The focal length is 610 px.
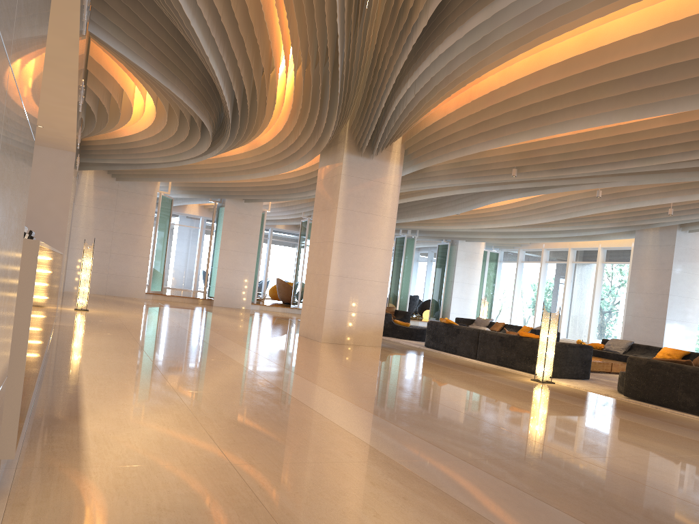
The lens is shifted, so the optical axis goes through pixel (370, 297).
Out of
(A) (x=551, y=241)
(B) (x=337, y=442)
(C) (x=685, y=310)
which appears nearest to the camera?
(B) (x=337, y=442)

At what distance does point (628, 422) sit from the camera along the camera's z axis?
20.3 ft

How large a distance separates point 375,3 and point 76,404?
5.57 metres

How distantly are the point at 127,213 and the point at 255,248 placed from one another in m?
4.10

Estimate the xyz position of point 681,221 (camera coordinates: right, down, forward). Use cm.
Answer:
(729, -177, 1419)

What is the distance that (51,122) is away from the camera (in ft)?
24.1

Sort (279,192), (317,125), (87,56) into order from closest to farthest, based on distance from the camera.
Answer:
(87,56), (317,125), (279,192)

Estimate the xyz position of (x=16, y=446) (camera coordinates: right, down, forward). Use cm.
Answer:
(-146, 61, 249)

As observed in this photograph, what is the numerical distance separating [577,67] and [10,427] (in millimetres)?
6817

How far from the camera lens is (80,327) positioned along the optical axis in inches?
349

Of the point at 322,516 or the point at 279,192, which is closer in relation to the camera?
the point at 322,516

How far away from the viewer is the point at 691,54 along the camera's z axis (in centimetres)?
615

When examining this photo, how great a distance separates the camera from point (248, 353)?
816 centimetres

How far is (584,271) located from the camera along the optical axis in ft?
70.0

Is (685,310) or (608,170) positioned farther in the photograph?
(685,310)

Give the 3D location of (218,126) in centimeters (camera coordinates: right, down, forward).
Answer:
(-304, -340, 1209)

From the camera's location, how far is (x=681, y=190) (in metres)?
11.6

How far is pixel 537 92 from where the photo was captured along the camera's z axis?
793 cm

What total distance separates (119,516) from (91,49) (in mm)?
8267

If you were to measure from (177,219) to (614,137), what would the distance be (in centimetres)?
2099

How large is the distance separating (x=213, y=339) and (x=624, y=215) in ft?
35.6

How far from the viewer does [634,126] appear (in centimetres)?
893

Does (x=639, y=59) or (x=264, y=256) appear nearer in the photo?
(x=639, y=59)
